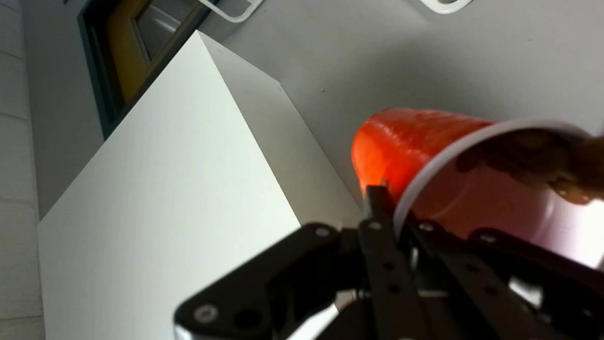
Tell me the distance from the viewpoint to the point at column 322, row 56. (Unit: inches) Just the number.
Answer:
37.3
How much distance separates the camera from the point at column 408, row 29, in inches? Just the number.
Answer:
32.2
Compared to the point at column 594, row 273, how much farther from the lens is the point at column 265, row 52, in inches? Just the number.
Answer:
38.0
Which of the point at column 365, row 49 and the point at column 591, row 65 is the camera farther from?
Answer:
point at column 365, row 49
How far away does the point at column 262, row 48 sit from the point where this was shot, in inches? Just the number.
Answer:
42.4
